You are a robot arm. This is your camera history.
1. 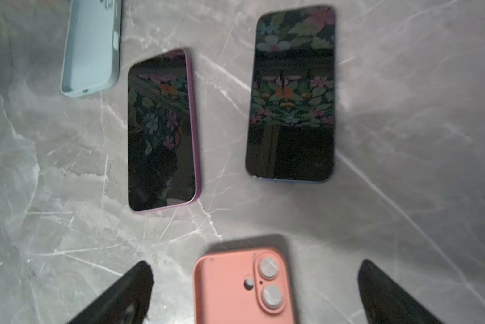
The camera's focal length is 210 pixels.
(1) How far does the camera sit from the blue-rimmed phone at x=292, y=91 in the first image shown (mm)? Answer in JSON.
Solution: {"estimate_mm": 174}
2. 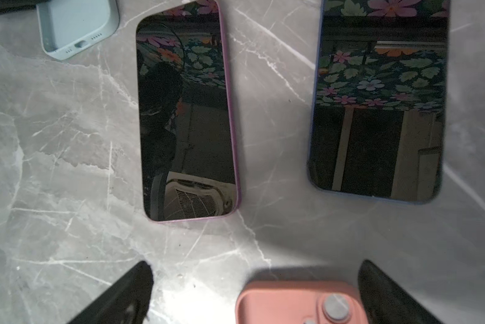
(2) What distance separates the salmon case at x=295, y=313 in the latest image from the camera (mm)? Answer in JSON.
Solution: {"estimate_mm": 123}
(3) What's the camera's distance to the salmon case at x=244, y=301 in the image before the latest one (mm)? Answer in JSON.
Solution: {"estimate_mm": 154}
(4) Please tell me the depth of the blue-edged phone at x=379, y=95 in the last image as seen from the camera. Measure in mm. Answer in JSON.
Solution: {"estimate_mm": 122}
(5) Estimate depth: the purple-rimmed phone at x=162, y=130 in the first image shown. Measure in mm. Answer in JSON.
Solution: {"estimate_mm": 201}
